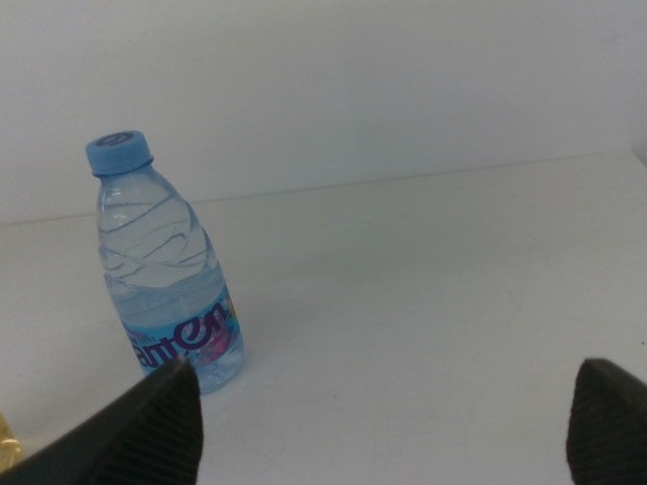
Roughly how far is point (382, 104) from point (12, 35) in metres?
0.356

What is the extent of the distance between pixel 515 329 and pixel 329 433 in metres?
0.141

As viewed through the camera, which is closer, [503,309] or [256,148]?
[503,309]

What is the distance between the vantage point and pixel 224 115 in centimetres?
61.6

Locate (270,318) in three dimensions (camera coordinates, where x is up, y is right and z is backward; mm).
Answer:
(-56, -39, -451)

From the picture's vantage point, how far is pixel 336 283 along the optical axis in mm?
478

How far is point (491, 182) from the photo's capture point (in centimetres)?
59.9

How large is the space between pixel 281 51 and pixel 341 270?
0.225m

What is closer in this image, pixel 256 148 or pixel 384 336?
pixel 384 336

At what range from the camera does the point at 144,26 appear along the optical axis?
22.64 inches

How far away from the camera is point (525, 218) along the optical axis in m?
0.522

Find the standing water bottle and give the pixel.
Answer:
(165, 270)

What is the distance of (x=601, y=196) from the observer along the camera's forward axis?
1.754 ft

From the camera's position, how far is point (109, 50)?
591mm

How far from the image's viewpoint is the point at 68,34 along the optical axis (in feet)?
1.920

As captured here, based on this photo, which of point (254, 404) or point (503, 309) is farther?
point (503, 309)

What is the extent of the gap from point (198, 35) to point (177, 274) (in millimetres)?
312

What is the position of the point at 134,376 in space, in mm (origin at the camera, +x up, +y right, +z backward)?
(-91, -128, -417)
